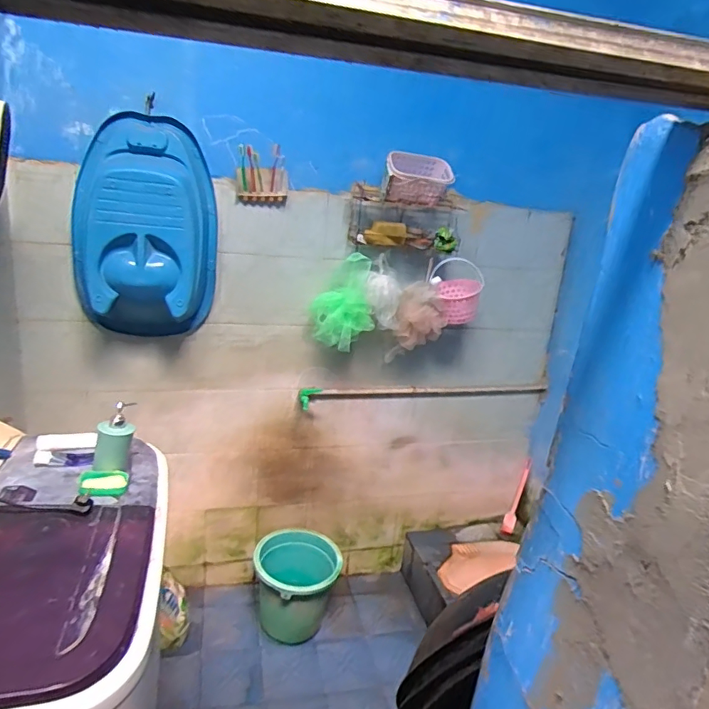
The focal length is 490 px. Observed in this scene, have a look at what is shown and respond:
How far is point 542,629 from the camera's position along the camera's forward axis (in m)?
0.24

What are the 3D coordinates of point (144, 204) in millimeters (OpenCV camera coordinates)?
(-622, -444, 1415)

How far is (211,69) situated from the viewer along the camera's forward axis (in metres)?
1.44

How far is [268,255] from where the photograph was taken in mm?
1716

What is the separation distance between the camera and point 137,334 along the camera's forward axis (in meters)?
1.66

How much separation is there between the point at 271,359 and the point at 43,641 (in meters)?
1.18

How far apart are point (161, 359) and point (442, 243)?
1088 millimetres

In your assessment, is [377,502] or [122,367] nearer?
[122,367]

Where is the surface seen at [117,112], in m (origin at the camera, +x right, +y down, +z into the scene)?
(-0.701, -0.715, 1.399)

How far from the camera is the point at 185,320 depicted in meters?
1.68

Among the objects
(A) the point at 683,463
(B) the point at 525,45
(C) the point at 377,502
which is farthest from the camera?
(C) the point at 377,502

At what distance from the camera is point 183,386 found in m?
1.81

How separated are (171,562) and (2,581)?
1278 millimetres

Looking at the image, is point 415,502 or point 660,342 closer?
point 660,342

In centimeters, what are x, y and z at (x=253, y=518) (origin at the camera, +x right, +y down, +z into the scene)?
(-42.2, 68.1, 205.9)

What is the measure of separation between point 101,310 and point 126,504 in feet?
2.21

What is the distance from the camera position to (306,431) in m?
1.97

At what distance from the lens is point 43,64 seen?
134.2 cm

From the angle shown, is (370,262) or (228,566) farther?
(228,566)

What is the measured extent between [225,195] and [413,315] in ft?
2.50

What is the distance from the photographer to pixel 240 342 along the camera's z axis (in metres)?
1.81

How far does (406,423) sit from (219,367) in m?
0.80

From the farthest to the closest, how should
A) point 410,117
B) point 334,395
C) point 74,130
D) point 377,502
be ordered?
point 377,502, point 334,395, point 410,117, point 74,130
